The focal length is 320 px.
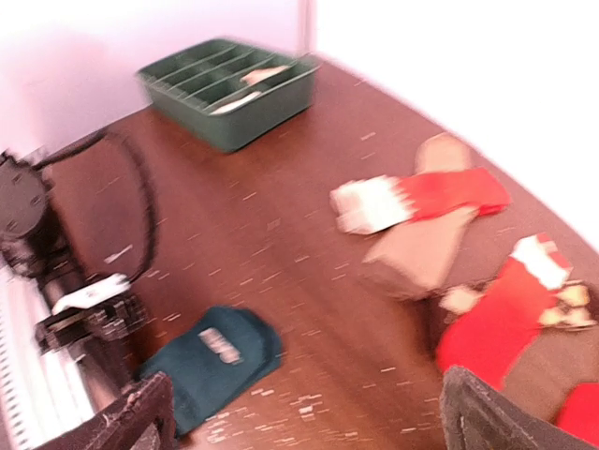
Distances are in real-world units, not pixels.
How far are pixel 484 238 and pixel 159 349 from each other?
1.408 feet

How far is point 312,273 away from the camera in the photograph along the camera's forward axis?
358 mm

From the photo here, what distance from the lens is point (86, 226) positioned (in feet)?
1.28

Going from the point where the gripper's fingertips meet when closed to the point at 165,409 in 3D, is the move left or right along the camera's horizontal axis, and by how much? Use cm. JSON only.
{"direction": "left", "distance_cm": 4.6}

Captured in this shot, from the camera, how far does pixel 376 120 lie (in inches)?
21.98

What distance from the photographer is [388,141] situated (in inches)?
20.40

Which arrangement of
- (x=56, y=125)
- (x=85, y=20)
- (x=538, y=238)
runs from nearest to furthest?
(x=538, y=238) < (x=85, y=20) < (x=56, y=125)

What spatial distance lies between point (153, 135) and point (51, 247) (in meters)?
0.35

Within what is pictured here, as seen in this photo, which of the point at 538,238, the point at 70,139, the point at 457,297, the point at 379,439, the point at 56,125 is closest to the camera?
the point at 379,439

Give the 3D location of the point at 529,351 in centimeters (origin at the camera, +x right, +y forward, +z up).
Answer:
(26.8, 29.0, -15.2)

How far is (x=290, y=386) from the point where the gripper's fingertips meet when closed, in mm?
213

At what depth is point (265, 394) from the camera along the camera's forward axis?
0.892 ft

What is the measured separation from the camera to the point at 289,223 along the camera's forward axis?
0.40 metres

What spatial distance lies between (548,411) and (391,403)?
0.20m

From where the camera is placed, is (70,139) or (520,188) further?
(70,139)

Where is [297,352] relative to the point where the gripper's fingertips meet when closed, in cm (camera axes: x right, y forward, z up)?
(-0.8, 20.9, -7.5)

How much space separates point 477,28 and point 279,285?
1.725ft

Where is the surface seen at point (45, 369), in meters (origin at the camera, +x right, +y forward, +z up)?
(-0.301, 0.257, -0.171)

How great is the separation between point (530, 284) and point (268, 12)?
2.584 ft

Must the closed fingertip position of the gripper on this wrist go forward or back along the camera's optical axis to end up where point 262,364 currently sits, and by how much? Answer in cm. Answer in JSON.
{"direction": "forward", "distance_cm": 19.1}

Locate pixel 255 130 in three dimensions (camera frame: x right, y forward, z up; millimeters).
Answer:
(-76, 493, 147)

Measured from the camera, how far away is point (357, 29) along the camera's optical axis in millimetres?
636

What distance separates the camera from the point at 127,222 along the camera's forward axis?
1.296 ft

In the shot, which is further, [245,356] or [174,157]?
[174,157]

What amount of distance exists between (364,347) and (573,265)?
364mm

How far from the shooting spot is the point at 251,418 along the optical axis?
256mm
